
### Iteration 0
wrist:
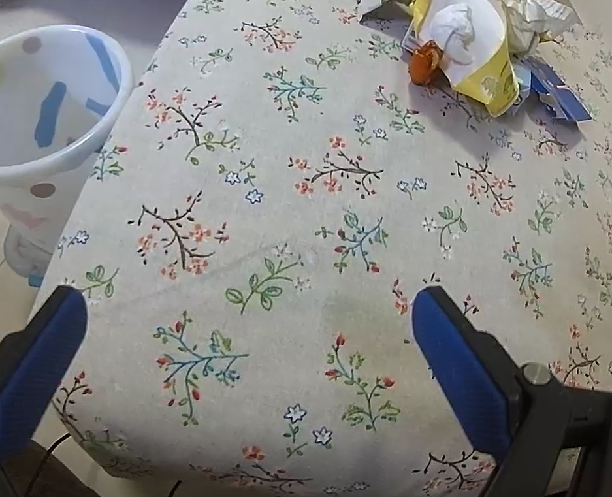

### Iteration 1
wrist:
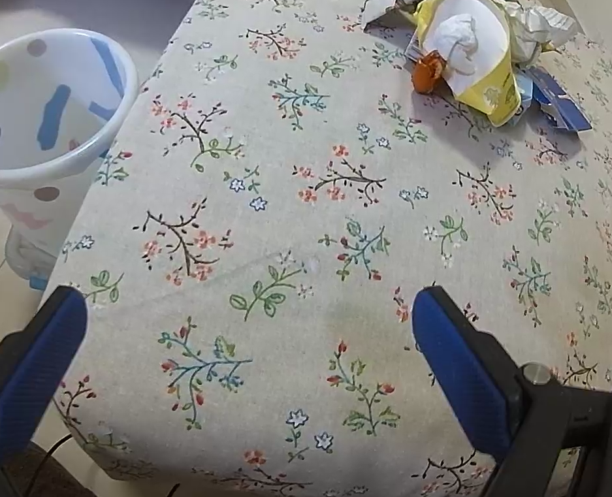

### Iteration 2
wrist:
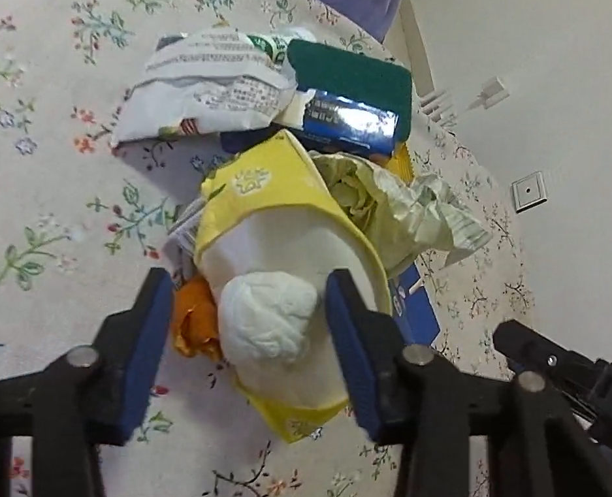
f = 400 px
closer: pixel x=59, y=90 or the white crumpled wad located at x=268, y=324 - the white crumpled wad located at x=268, y=324
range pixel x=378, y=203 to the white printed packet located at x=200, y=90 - 100 mm
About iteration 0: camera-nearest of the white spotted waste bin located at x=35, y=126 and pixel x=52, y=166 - pixel x=52, y=166
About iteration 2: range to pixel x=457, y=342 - 356 mm
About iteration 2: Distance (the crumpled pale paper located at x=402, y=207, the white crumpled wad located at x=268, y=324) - 94 mm
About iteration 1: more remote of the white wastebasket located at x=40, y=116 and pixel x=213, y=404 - the white wastebasket located at x=40, y=116
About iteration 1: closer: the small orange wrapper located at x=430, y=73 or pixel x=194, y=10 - the small orange wrapper located at x=430, y=73
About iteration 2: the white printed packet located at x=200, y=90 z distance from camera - 175 mm
